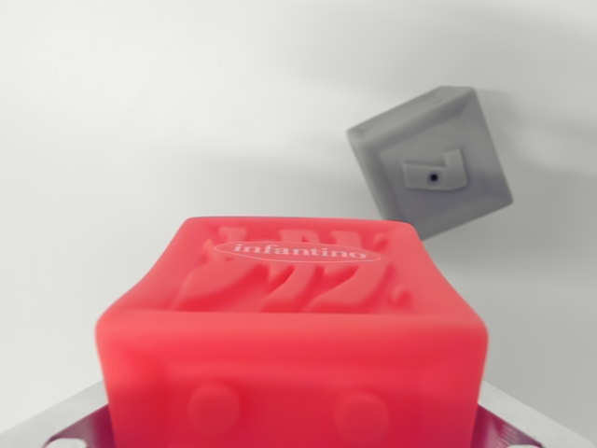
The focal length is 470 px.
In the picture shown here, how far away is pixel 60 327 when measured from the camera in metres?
0.289

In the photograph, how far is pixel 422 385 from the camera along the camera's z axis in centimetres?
7.2

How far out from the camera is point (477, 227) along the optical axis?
0.884 feet

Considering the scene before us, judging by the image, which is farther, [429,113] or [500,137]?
[500,137]

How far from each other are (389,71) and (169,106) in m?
0.117

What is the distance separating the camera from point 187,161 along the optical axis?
0.853 ft

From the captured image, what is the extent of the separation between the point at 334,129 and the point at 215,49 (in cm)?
7.3

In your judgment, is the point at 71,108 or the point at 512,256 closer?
the point at 71,108

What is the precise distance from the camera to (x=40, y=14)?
0.239 metres

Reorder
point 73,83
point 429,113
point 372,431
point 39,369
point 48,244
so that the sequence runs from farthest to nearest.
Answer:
point 39,369
point 48,244
point 73,83
point 429,113
point 372,431

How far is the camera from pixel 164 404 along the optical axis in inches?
2.83

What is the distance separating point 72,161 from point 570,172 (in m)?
0.272

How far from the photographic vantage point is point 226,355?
6.9 centimetres

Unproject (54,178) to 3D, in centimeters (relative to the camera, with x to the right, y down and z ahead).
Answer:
(-13.8, -2.6, 26.3)

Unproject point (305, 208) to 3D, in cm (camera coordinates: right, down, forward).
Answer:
(0.0, -1.0, 26.7)

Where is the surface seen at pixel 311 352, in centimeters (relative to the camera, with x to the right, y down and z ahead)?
(0.1, 1.9, 6.9)

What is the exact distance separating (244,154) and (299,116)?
0.036 meters

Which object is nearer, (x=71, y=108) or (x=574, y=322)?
(x=71, y=108)

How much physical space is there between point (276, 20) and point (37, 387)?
0.872ft

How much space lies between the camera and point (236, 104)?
0.251 m

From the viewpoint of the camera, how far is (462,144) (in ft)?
0.675

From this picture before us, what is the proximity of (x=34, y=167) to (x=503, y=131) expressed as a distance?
0.838ft

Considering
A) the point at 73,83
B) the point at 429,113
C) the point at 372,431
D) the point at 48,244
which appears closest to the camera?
the point at 372,431
